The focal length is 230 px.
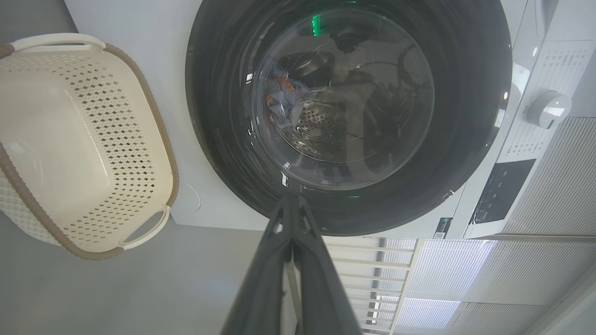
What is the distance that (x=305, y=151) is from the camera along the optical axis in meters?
0.43

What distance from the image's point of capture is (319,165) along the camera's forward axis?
1.412ft

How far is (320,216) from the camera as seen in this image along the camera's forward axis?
42.7 centimetres
